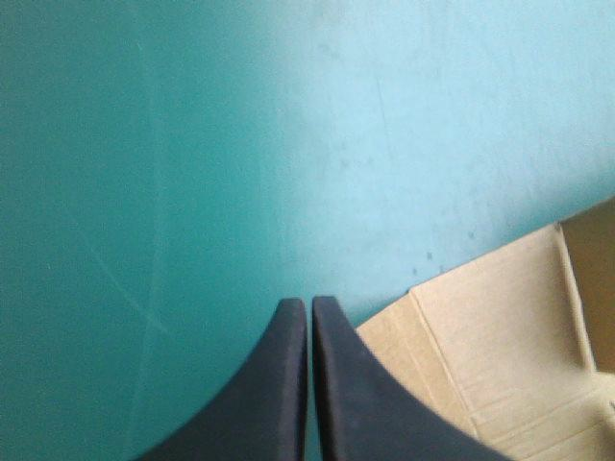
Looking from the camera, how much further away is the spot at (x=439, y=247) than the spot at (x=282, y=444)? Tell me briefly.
Depth-wise, the spot at (x=439, y=247) exceeds the spot at (x=282, y=444) by 24.1 cm.

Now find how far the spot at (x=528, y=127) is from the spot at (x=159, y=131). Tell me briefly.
As the crow flies, the spot at (x=159, y=131) to the spot at (x=528, y=127) is 24.5 cm.

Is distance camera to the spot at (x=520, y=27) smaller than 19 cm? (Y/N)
N

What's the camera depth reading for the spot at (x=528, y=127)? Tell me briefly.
The distance between the lens and the spot at (x=528, y=127) is 31.7 cm.

